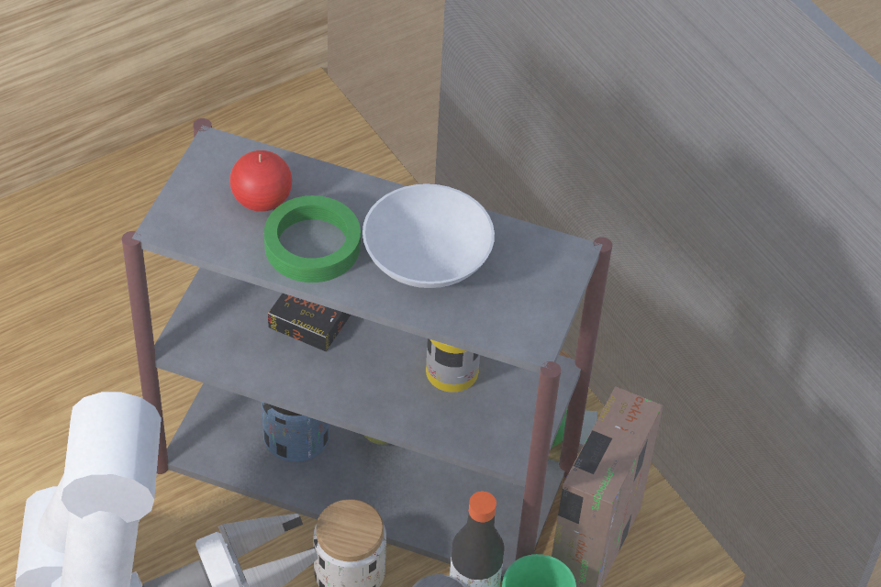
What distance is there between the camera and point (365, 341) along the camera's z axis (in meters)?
2.318

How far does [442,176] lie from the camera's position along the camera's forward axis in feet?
10.826

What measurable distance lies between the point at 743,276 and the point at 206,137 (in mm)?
771

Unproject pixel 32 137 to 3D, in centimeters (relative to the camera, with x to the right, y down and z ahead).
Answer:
(-56.1, -21.5, 269.1)

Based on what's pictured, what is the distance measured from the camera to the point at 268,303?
234.9 centimetres

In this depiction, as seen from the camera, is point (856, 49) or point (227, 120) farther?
point (227, 120)

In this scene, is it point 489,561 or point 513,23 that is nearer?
point 489,561

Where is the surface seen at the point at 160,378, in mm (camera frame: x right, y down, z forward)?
(-366, 111, 2554)

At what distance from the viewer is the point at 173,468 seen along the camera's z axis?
2457 millimetres

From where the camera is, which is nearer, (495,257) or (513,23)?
(495,257)

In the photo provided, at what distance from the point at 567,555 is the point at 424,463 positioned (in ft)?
0.820

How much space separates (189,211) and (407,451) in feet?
1.632

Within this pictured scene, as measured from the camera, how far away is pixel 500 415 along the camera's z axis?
2.259 m

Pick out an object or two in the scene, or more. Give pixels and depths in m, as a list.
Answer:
- jar [350,546]: 2.284 m

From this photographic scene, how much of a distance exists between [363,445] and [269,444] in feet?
0.398

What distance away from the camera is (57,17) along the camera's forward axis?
2.564 metres

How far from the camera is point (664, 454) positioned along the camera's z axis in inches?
118.06

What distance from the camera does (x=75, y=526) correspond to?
6.976 feet
